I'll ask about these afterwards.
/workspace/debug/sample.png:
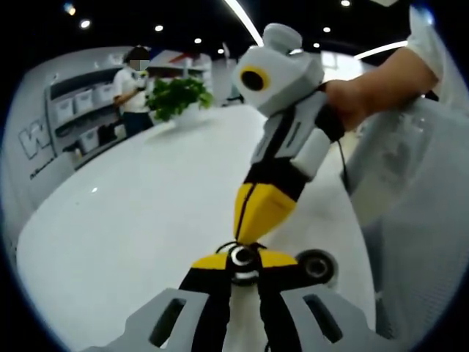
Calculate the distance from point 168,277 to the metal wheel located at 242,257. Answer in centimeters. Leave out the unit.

7.8

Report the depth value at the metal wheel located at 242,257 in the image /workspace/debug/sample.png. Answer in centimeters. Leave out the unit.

12.2

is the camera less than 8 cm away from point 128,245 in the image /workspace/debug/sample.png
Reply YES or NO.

NO

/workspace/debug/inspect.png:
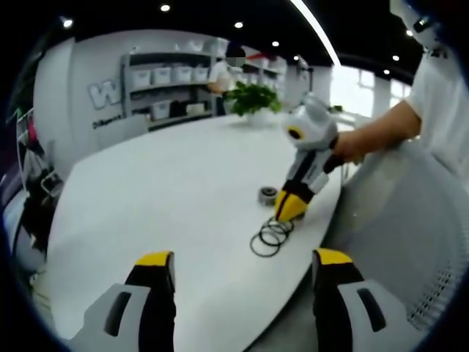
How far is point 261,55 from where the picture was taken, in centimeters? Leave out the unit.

300.0

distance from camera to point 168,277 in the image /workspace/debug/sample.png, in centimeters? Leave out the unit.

12.1

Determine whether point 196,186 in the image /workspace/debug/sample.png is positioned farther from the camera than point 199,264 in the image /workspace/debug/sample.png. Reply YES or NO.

YES

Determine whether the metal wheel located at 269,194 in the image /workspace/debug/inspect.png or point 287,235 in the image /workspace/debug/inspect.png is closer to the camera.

point 287,235 in the image /workspace/debug/inspect.png

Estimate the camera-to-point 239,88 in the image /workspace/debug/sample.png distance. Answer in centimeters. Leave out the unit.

13.7

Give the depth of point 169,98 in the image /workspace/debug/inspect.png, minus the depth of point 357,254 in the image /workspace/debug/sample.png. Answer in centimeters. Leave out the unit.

221.1

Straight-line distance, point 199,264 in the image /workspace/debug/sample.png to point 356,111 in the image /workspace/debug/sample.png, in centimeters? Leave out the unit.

20.5

